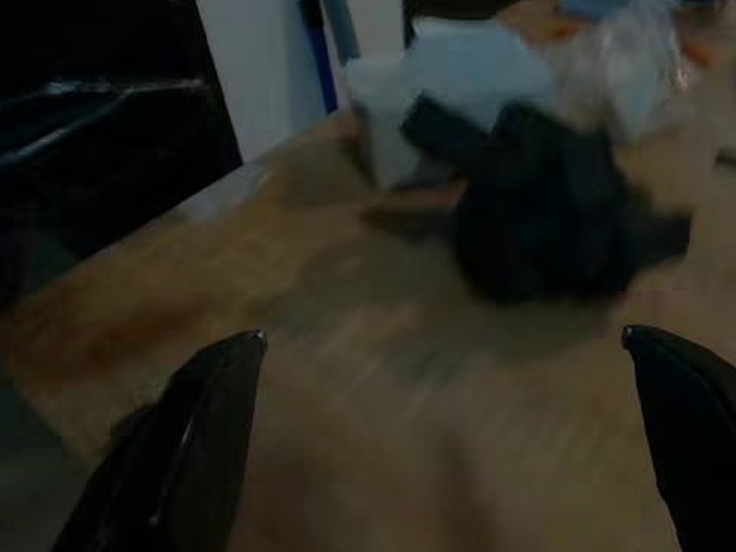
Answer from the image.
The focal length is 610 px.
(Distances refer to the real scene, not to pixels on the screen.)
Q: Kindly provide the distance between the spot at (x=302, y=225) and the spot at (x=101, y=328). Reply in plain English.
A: It's about 11.2 cm.
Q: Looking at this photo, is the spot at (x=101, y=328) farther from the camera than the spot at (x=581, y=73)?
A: no
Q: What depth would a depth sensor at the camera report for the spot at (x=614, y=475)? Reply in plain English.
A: Close to 21.0 cm.
